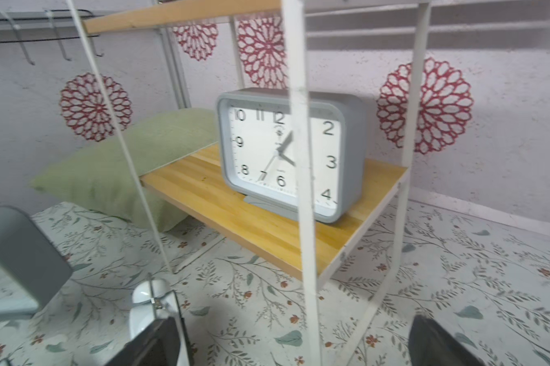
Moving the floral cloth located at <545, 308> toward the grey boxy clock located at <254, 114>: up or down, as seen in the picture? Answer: Up.
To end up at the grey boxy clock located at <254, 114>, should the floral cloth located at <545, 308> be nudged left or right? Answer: Left.
